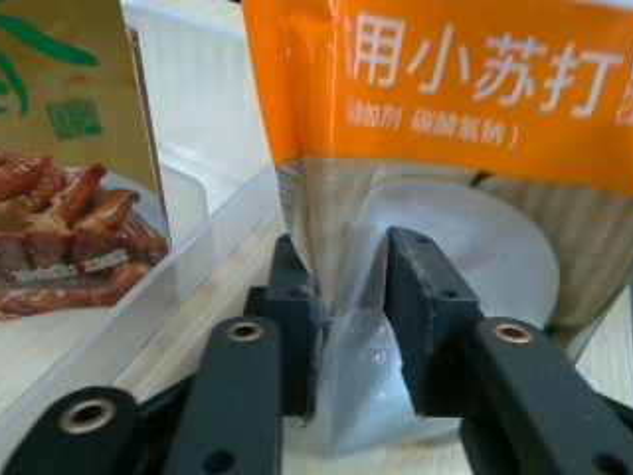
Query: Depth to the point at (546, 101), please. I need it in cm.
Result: 10.3 cm
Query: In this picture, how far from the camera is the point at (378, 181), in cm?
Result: 9.4 cm
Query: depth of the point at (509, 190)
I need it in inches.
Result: 4.7 in
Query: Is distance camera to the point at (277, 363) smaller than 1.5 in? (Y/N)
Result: N
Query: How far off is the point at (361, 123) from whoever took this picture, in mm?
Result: 84 mm
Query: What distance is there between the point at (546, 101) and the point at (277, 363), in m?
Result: 0.089 m
